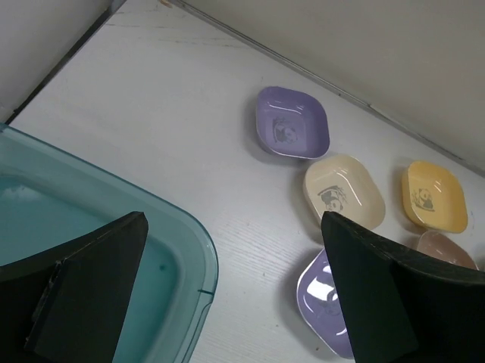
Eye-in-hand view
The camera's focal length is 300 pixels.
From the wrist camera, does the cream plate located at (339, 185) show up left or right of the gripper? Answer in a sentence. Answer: Relative to the end effector, the cream plate located at (339, 185) falls on the right.
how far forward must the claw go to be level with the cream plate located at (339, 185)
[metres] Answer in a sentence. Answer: The axial distance from the jaws to the cream plate located at (339, 185) is 0.264 m.
